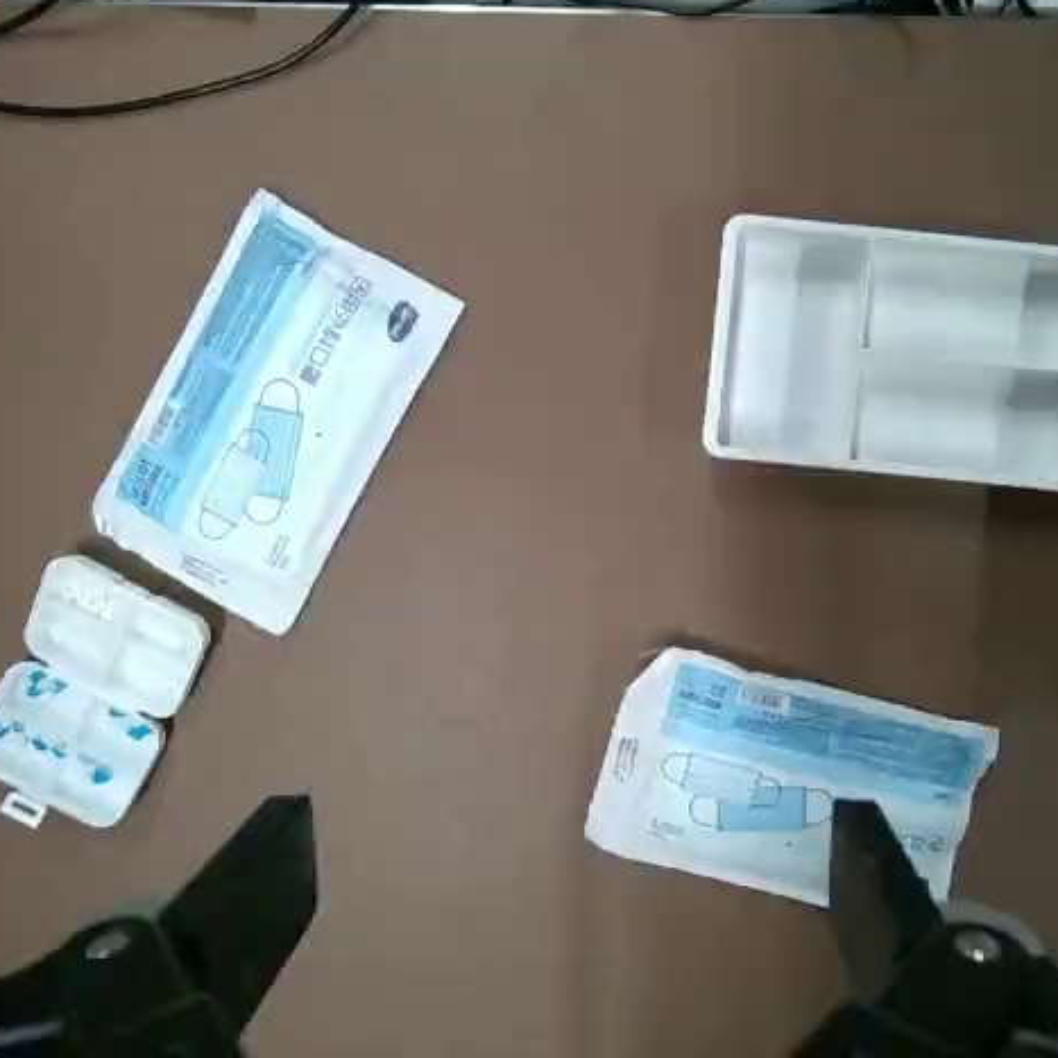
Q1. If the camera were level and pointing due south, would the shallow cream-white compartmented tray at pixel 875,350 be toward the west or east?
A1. west

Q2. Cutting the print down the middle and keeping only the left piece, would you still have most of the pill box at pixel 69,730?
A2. yes

